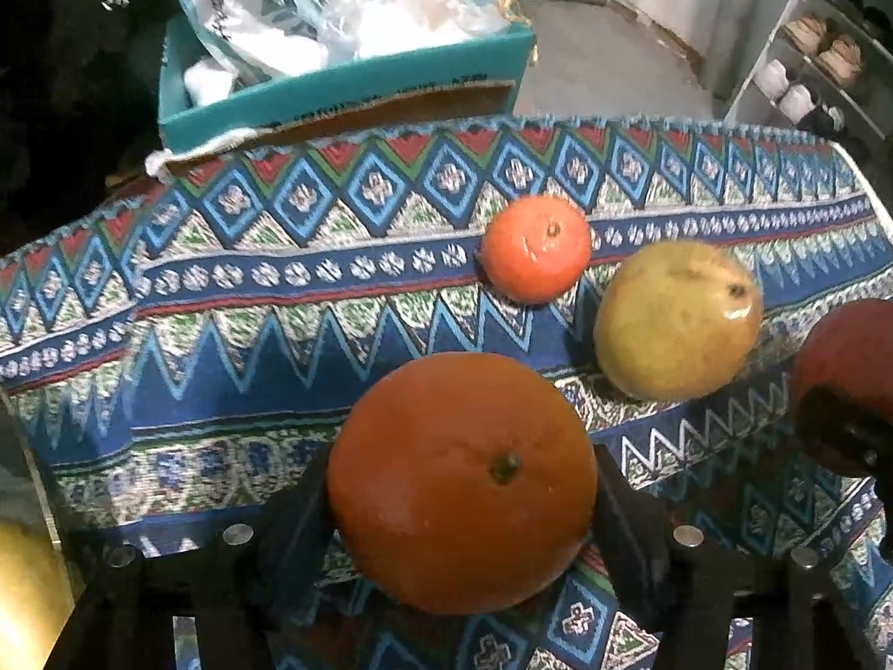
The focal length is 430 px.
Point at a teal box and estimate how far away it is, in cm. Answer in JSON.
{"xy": [496, 59], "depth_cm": 34.0}
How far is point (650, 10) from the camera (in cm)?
115.6
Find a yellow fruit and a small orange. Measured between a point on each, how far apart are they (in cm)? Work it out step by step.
Yellow fruit: at (679, 318), depth ≈ 12.7 cm
Small orange: at (535, 251), depth ≈ 15.9 cm
Offset in the image plane ≈ 5.0 cm
Depth offset = 15.9 − 12.7 = 3.2 cm
Straight-line distance = √(offset in the image plane² + depth offset²) = √(5.0² + 3.2²) = 5.9 cm
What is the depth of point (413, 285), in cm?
18.4
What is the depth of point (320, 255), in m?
0.18
